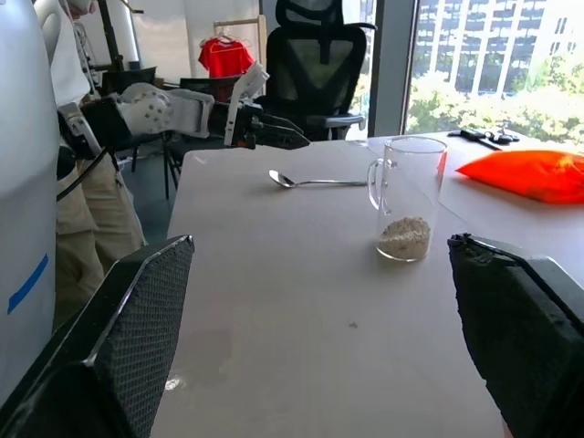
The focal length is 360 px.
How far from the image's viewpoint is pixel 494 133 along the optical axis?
832 mm

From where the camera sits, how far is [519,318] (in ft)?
0.227

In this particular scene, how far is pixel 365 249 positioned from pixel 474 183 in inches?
11.54

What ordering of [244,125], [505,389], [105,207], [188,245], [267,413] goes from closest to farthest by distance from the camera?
[505,389], [188,245], [267,413], [244,125], [105,207]

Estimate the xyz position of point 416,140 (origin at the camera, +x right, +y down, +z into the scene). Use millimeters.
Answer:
(139, -92, 399)

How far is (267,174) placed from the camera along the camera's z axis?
0.651 m

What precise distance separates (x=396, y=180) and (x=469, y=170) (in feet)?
1.012

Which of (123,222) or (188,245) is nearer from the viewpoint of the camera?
(188,245)

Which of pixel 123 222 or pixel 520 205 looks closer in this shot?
pixel 520 205

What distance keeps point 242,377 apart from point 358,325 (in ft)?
0.362

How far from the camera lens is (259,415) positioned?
0.249 metres

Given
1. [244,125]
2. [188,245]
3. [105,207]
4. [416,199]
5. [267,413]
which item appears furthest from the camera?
[105,207]

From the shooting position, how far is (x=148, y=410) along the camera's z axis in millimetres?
68

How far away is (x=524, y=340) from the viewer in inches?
2.68

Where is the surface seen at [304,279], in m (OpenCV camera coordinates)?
(0.015, 0.059, 0.386)

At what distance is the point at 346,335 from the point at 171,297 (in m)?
0.255

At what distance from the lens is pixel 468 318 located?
0.088 meters

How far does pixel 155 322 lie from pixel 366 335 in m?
0.267

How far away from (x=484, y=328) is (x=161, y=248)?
7.6cm

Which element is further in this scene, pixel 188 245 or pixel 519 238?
pixel 519 238

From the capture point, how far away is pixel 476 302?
3.33 inches

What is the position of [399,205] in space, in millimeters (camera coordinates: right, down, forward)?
(118, -20, 393)

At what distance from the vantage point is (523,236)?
0.451 metres
